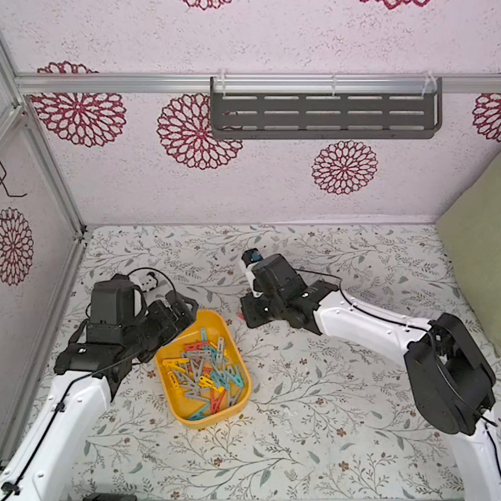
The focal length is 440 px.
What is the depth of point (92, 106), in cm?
100.4
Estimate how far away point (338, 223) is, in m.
1.259
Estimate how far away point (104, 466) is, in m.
0.837
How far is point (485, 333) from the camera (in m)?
1.020
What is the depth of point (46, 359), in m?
1.002
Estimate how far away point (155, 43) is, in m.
0.902
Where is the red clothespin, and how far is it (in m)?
(217, 399), 0.913 m
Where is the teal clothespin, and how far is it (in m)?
(220, 373), 0.940 m
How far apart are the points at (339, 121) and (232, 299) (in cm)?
47.9
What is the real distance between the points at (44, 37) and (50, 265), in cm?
53.3
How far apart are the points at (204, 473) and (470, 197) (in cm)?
90.8
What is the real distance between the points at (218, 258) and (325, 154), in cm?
38.4
